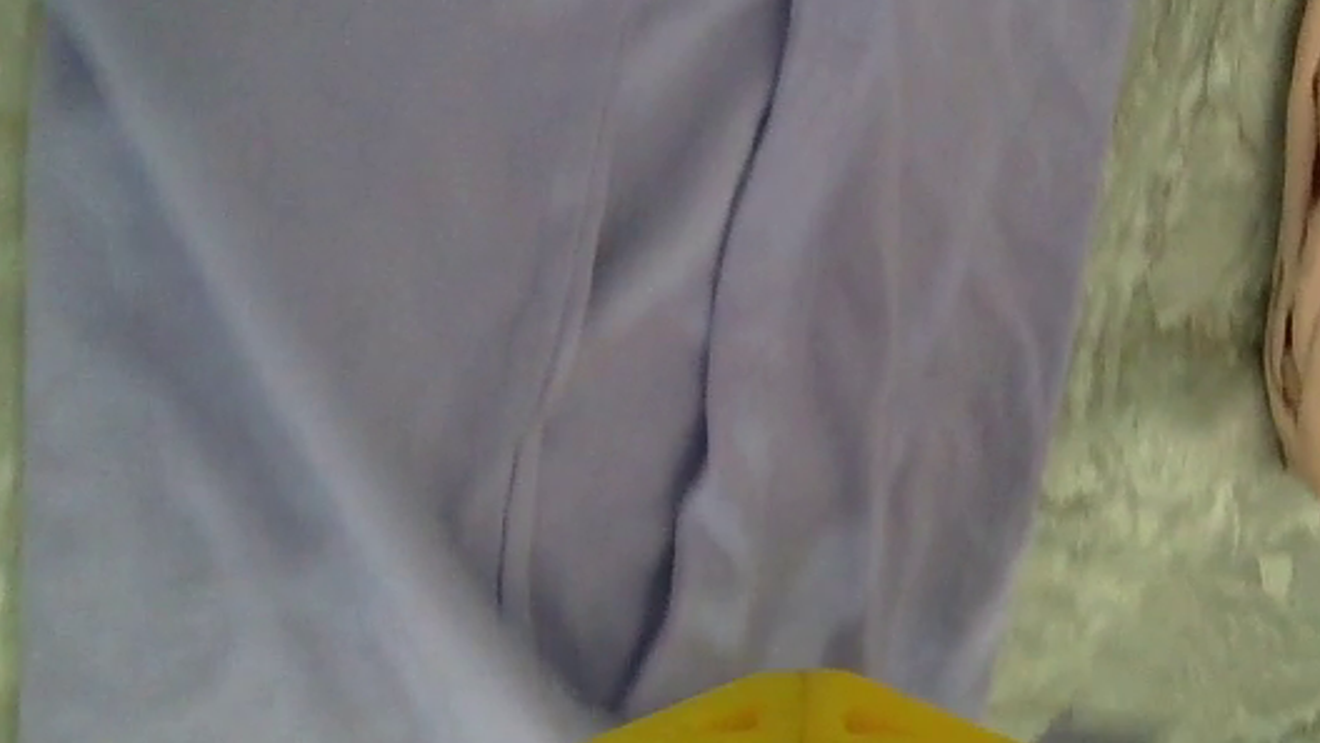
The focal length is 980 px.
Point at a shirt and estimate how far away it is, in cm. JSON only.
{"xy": [476, 258], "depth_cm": 18.5}
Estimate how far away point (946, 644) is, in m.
0.294
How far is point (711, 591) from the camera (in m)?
0.236
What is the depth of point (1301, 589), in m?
0.429
